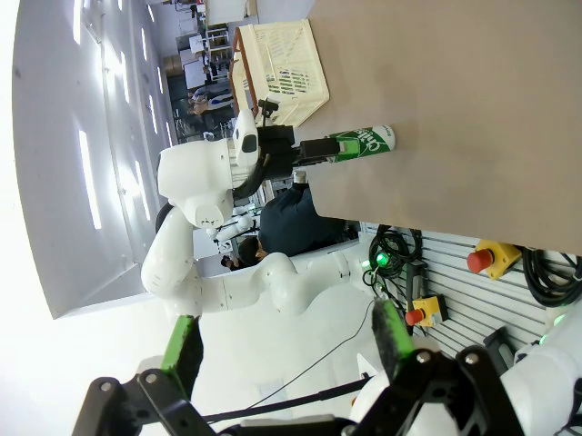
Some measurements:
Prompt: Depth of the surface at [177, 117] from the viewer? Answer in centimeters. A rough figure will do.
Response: 591

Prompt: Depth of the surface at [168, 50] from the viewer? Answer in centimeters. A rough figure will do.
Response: 566

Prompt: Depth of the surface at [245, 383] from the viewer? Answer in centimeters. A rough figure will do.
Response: 188

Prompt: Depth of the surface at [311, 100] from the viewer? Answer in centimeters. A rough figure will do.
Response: 83

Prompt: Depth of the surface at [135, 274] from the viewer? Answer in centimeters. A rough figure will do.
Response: 401

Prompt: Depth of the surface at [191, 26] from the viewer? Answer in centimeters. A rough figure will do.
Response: 555

